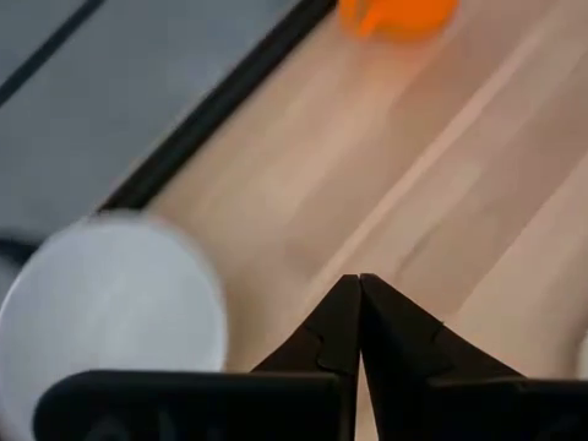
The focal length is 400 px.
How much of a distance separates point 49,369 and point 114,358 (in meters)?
0.04

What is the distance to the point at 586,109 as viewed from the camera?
1.004 ft

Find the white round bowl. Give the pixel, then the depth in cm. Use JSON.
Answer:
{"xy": [103, 305], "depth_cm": 27.3}

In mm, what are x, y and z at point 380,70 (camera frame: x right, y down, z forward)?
(74, -129, 338)

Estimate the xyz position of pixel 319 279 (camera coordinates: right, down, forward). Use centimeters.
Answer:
(1.9, 4.5, 29.8)

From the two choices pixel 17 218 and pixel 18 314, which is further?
pixel 17 218

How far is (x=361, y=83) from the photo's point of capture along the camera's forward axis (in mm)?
336

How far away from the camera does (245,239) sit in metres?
0.31

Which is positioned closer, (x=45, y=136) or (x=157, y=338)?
(x=157, y=338)

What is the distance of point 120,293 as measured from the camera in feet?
0.90

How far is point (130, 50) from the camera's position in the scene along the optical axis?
4.258 ft

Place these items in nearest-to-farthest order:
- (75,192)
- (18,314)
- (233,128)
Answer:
(18,314) → (233,128) → (75,192)

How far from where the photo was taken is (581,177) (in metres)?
0.29

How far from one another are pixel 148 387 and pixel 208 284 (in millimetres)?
200

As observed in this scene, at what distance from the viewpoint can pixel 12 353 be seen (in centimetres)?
24.4

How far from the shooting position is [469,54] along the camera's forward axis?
1.087 ft

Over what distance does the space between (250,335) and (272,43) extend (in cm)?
24.2

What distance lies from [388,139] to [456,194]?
6.9 cm
